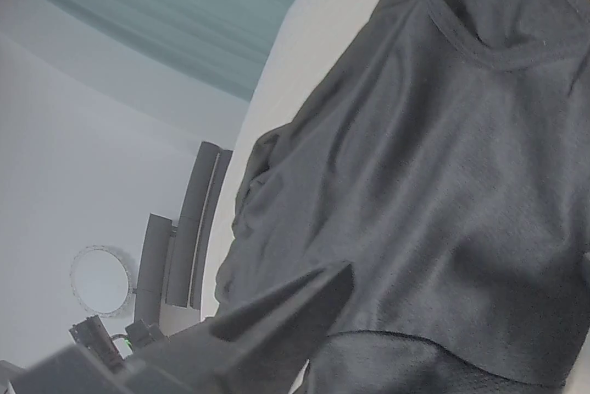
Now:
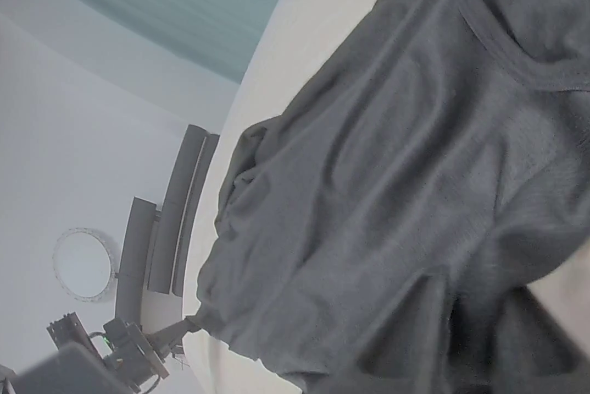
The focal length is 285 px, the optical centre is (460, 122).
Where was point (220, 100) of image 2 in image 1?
[232, 117]
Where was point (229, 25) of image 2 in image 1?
[237, 43]
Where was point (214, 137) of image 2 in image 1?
[227, 152]
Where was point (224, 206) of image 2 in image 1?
[241, 208]
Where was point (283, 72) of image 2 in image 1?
[292, 84]
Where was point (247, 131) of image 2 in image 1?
[260, 139]
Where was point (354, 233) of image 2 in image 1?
[355, 209]
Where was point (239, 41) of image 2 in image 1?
[248, 59]
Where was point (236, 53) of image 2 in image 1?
[245, 70]
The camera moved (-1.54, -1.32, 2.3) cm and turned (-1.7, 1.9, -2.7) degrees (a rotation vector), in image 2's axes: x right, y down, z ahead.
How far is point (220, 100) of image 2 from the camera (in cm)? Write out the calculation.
In image 1: (232, 117)
Lens distortion: too large to triangulate
Depth by eye ≈ 188.1 cm
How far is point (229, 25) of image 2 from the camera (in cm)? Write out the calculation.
In image 1: (237, 43)
Lens distortion: too large to triangulate
Depth by eye ≈ 155.5 cm
